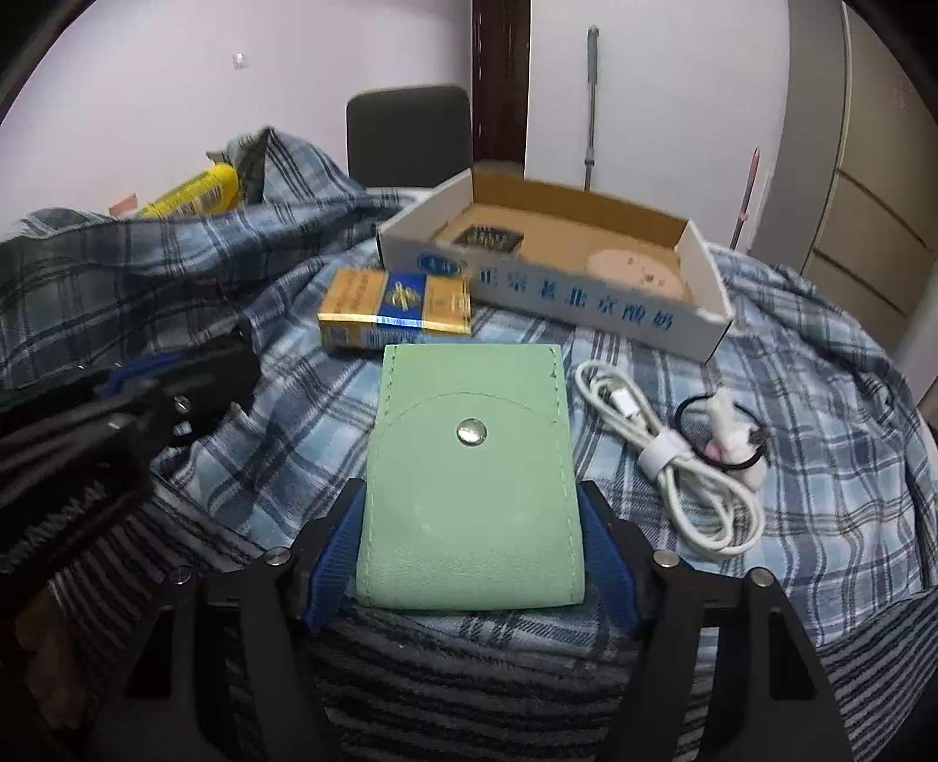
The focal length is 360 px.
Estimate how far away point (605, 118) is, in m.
0.942
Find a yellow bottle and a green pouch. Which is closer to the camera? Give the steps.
Yellow bottle: pixel (194, 194), depth: about 19.2 cm
Green pouch: pixel (469, 462), depth: about 11.5 cm
Compare the depths: 11.5 < 19.2
Closer to the camera: green pouch
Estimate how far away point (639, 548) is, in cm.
7.8
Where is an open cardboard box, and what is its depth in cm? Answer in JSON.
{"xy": [586, 299], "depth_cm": 20.7}
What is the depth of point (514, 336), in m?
0.221
